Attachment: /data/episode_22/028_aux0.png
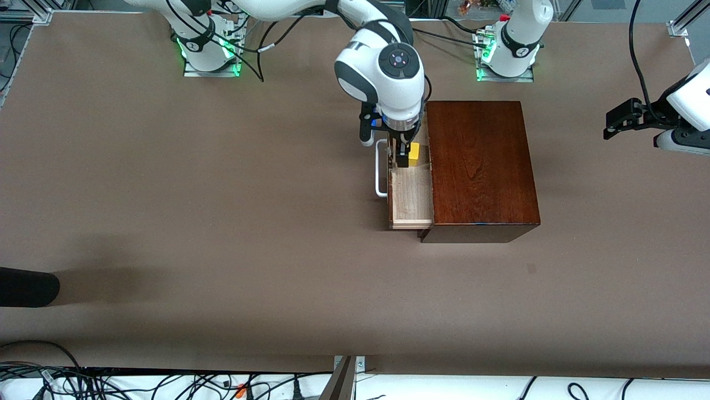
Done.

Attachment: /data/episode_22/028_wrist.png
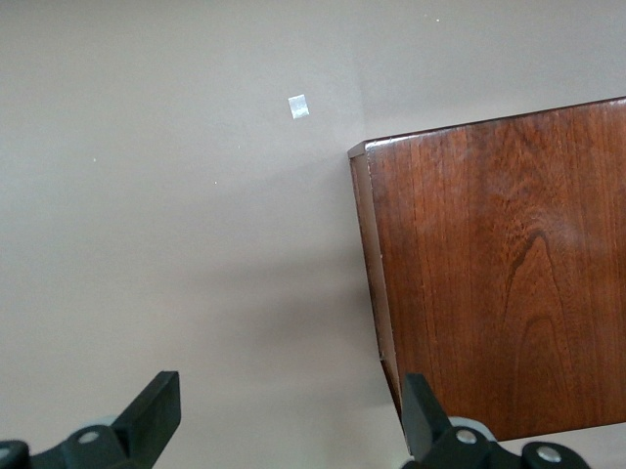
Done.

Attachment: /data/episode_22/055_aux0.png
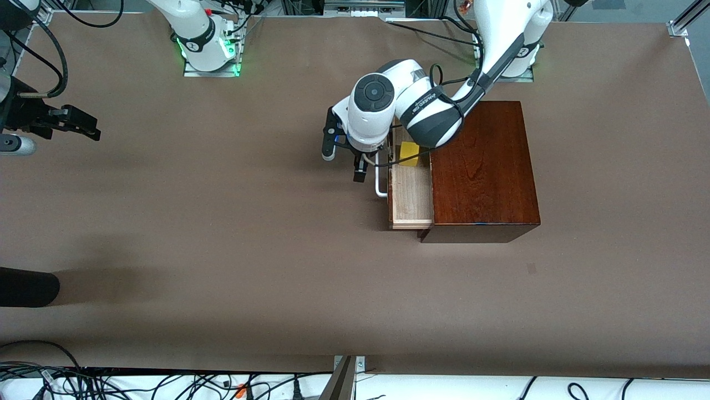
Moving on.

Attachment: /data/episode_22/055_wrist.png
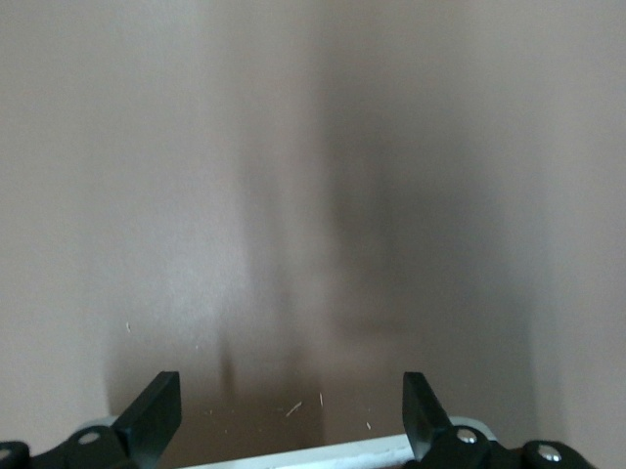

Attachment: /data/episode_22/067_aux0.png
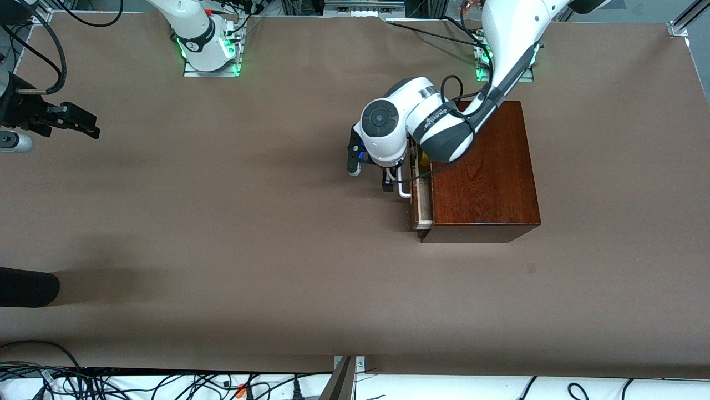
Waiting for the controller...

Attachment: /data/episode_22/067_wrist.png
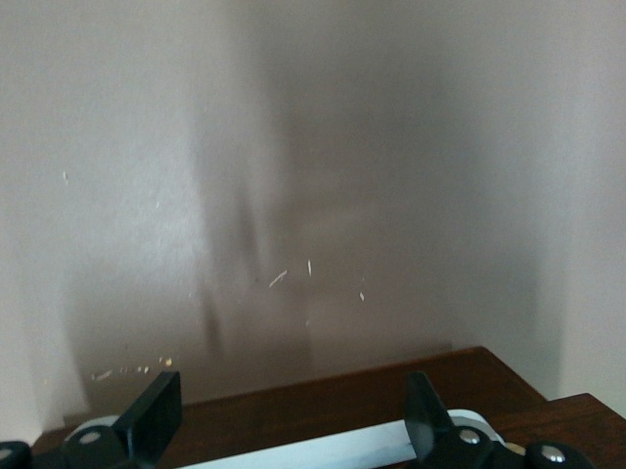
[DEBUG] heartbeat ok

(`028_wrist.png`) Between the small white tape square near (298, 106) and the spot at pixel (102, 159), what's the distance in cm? 30.0 cm
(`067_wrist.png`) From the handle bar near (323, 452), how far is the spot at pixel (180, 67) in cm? 23.3 cm
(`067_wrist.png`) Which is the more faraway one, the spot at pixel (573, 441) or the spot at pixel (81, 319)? the spot at pixel (81, 319)
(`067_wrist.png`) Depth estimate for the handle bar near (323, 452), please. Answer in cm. 18.3 cm
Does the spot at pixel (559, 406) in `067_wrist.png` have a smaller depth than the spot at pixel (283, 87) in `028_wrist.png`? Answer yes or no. yes
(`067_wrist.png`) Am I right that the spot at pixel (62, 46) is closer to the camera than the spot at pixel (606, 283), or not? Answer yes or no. yes
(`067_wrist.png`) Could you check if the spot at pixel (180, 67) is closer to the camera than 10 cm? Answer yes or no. no
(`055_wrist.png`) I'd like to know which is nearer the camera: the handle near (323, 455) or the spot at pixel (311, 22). the handle near (323, 455)
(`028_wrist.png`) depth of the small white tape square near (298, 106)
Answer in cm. 54.6 cm
